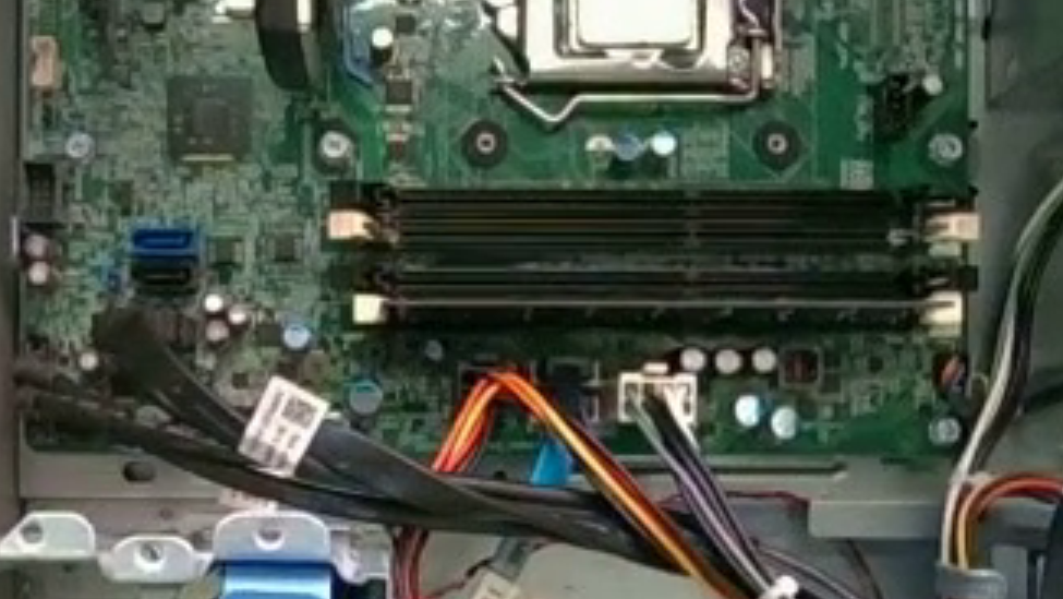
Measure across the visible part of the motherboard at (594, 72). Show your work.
Real size ≈ 24.3 cm
Endpoints: (27, 72), (966, 72)
Size in the image = 966 - 27 = 939 px
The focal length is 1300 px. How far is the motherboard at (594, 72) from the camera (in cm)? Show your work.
Distance = focal length * real size / size in the image = 1300 * 24.3 / 939 = 33.6 cm
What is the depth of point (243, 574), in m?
0.196
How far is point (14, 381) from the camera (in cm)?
31.6
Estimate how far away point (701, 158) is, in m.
0.334
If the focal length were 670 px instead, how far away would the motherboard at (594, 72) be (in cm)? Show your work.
Distance = focal length * real size / size in the image = 670 * 24.3 / 939 = 17.3 cm
